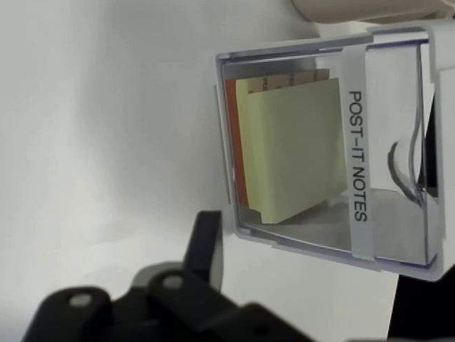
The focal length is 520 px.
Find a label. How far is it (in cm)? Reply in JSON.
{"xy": [352, 84], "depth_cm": 23.7}
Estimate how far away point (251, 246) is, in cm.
34.4
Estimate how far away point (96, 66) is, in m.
0.251
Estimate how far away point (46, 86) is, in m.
0.233
